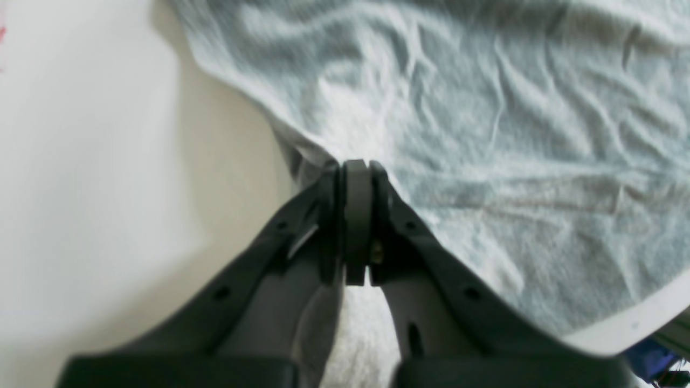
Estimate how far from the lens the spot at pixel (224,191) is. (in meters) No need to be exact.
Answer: Around 0.18 m
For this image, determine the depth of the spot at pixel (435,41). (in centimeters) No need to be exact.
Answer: Around 17 cm
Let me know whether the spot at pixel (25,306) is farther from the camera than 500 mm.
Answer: No
